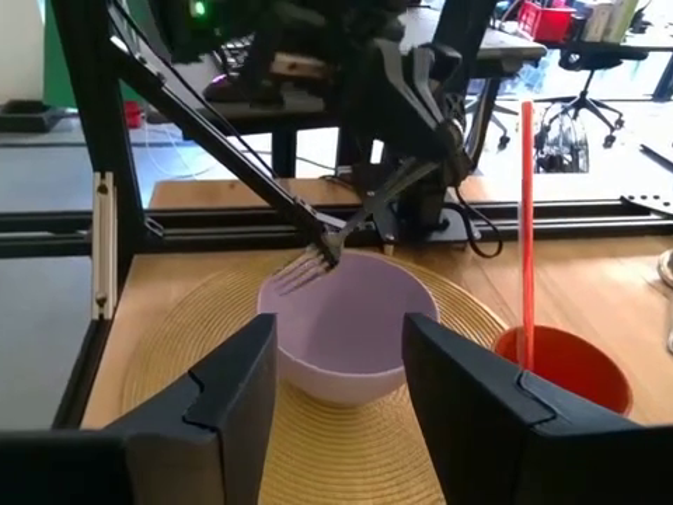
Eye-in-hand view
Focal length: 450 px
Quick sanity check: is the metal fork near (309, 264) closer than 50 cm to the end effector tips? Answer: Yes
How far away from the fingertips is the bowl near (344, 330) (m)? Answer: 0.327 m
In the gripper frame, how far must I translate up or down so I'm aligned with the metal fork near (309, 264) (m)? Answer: Down by 0.100 m
